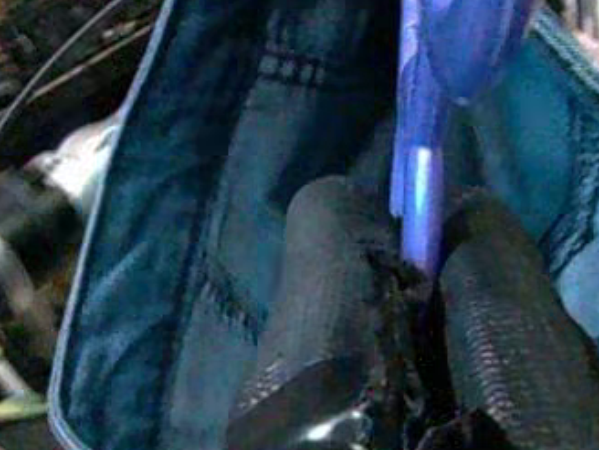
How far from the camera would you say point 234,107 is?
21.5 centimetres

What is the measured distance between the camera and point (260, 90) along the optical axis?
0.214 meters

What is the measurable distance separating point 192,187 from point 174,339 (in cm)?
4.6

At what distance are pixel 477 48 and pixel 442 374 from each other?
30 mm

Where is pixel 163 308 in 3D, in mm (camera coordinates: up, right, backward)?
(-24, -40, -225)

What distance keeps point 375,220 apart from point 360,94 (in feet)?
0.430

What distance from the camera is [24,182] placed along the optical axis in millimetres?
375

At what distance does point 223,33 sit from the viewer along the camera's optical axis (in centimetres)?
20.9

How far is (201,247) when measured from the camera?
0.733 feet

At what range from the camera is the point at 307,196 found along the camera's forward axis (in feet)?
0.290

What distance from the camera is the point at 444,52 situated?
2.37 inches

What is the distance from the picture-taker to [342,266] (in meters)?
0.072

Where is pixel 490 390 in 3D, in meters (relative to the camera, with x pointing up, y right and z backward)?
(-0.014, 0.016, -0.062)

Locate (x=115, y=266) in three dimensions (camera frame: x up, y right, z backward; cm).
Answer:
(-1.1, -5.3, -21.9)

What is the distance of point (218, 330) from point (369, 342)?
16.7 cm

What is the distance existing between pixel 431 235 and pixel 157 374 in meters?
0.165

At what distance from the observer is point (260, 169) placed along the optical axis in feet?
0.715

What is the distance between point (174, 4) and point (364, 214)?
0.138 metres
